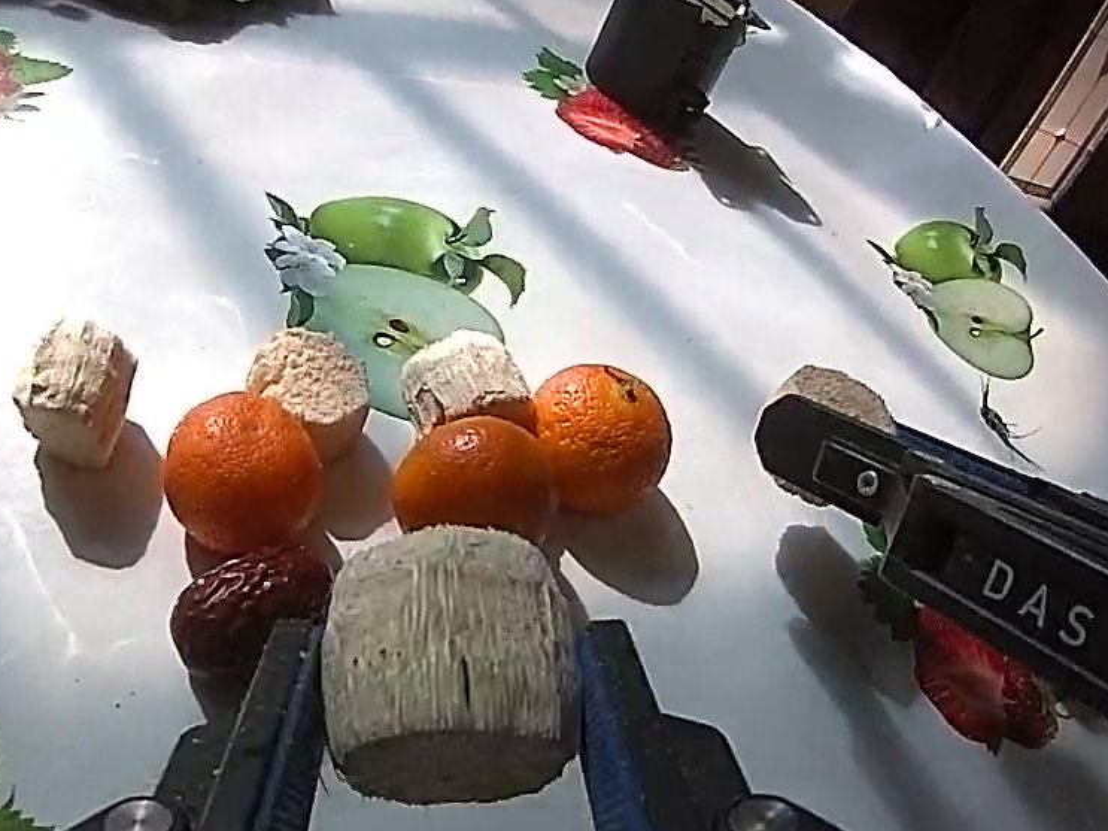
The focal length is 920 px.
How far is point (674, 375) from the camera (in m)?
0.262
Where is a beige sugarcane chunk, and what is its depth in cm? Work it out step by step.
Location: (451, 669)
Edges: (321, 670), (575, 657)
Span in the image = sqrt((575 - 321)^2 + (670 - 657)^2) = 254 px
True span ≈ 3.1 cm
Distance from the camera = focal length * true span / span in the image = 920 * 3.1 / 254 = 11.2 cm
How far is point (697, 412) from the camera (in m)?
0.254
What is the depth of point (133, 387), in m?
0.199
